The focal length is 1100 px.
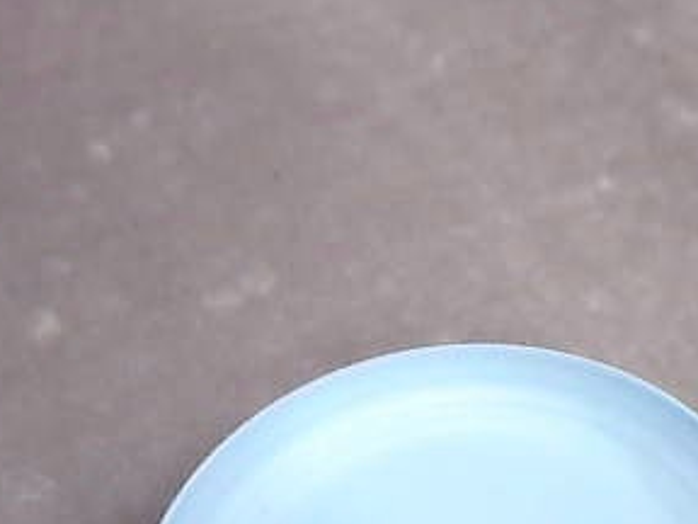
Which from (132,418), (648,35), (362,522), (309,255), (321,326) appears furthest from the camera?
(648,35)

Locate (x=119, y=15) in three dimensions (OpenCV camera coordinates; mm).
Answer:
(-129, -140, 686)

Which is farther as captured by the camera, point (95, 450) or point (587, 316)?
point (587, 316)

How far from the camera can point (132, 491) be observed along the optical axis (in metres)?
0.400

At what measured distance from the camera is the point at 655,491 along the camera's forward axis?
36.0 centimetres

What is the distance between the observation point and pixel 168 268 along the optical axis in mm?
499

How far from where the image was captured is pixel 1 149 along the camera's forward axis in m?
0.584

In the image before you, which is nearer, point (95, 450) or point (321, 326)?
point (95, 450)

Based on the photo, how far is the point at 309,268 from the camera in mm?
491

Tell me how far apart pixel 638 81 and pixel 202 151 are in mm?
231

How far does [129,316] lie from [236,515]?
0.133 meters

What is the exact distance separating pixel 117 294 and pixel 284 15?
9.84 inches

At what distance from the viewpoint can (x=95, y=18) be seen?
2.250 ft

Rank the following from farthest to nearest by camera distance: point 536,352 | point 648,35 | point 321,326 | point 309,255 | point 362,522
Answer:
point 648,35 → point 309,255 → point 321,326 → point 536,352 → point 362,522

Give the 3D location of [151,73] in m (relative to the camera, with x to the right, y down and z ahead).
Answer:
(-0.103, -0.099, 0.633)

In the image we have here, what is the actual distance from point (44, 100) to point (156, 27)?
0.291 feet

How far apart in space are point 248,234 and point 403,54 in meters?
0.173

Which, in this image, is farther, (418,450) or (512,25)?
(512,25)

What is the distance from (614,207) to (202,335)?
7.70 inches

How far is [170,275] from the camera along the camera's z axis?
49.6cm

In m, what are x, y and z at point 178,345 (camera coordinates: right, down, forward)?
(-0.068, 0.034, 0.459)

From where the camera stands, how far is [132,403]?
1.427 feet

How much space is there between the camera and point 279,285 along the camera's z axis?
48.3 cm
